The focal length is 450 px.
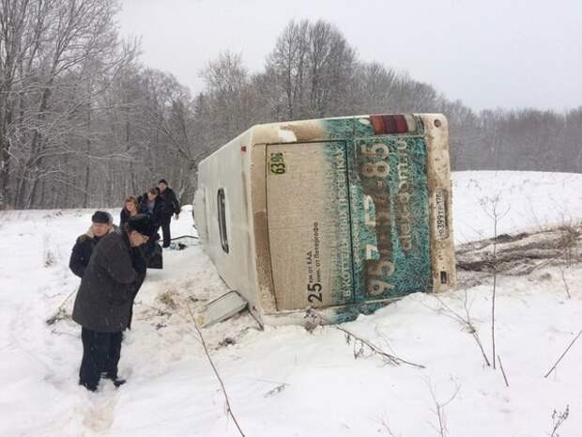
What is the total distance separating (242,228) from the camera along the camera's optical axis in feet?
15.3

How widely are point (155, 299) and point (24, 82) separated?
1567 cm

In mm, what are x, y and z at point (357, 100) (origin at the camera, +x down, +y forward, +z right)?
(-10240, 39125, 5729)

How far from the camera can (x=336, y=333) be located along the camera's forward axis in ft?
13.0

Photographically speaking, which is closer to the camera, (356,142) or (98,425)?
(98,425)

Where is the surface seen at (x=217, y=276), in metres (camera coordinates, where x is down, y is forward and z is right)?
(0.94, 7.32, -1.19)

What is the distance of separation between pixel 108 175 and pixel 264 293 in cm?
3616

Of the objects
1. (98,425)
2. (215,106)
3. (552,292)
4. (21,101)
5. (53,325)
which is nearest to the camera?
(98,425)

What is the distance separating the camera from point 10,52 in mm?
17594

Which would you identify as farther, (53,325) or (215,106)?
(215,106)

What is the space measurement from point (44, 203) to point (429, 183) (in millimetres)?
39676

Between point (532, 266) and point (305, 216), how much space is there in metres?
2.73

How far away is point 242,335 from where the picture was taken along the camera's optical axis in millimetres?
4523

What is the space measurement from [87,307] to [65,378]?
756mm

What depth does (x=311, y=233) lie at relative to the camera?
13.7 ft

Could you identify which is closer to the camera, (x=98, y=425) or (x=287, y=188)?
(x=98, y=425)

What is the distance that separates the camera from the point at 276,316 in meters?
4.21

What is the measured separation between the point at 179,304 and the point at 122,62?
17159mm

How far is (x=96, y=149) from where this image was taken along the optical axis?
76.1 ft

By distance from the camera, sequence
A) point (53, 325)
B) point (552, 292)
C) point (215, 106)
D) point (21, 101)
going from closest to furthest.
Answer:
point (552, 292) < point (53, 325) < point (21, 101) < point (215, 106)

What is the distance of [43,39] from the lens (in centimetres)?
1852

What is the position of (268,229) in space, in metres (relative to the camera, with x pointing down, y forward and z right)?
(0.10, 4.14, -0.20)

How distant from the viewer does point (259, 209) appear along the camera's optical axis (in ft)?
13.5
